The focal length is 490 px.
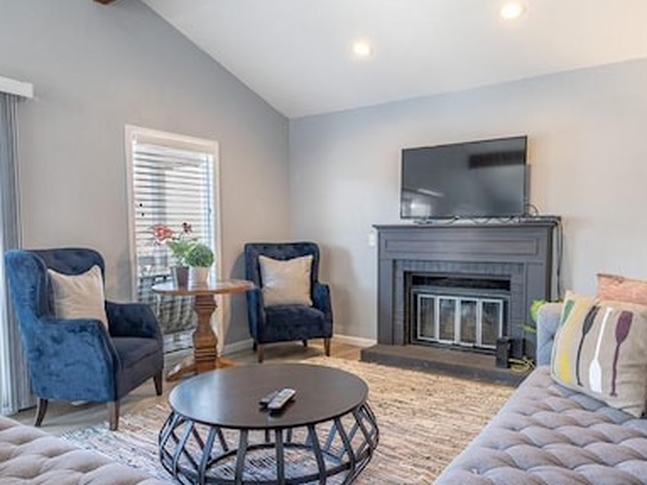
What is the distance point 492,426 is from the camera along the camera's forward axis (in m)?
1.70

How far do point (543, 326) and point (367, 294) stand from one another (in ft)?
8.59

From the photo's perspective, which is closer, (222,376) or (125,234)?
(222,376)

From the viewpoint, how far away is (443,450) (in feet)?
8.15

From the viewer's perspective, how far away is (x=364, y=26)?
3.88 metres

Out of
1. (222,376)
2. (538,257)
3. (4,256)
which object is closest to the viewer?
(222,376)

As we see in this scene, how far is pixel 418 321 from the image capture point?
15.0 ft

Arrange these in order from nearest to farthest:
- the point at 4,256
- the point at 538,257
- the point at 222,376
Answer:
the point at 222,376 → the point at 4,256 → the point at 538,257

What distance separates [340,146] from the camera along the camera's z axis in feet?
16.7

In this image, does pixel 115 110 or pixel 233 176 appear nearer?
pixel 115 110

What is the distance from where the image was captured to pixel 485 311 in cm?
420

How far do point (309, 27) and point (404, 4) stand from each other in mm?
806

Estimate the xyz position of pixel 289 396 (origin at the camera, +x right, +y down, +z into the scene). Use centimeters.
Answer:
(-14, 64, 199)

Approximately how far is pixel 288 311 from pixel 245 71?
229 centimetres

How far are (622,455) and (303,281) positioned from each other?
3.36 m

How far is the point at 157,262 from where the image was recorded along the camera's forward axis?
4180mm

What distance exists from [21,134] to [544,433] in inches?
136

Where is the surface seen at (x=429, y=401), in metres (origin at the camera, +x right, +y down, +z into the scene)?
(0.72, 1.08, 3.24)

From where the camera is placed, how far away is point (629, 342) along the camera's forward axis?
5.97ft

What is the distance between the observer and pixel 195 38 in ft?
14.3

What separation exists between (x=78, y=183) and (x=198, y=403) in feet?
7.57

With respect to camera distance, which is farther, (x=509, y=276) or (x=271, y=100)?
(x=271, y=100)

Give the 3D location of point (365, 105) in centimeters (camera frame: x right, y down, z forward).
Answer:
(42, -133, 490)
